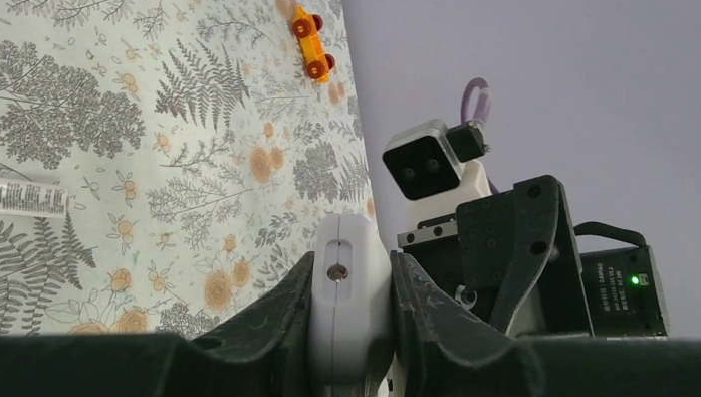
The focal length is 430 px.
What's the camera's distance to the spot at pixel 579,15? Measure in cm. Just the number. 72.5
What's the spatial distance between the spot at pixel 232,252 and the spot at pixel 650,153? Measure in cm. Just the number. 69.4
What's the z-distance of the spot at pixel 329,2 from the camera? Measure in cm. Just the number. 81.5
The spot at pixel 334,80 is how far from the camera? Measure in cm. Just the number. 79.3
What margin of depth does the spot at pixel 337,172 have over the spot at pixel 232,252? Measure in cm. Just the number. 27.1
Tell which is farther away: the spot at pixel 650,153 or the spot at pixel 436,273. spot at pixel 650,153
